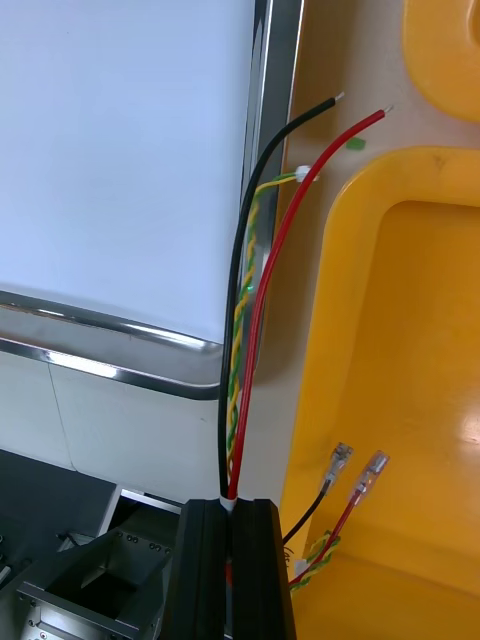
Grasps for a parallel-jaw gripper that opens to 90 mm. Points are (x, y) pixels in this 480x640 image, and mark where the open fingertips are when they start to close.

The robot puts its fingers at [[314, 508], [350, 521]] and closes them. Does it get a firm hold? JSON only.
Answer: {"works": true}

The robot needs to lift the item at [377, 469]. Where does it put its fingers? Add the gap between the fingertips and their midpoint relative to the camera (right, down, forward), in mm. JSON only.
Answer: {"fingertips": [[311, 489], [382, 520]], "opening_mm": 50, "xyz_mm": [75, 121, 256]}

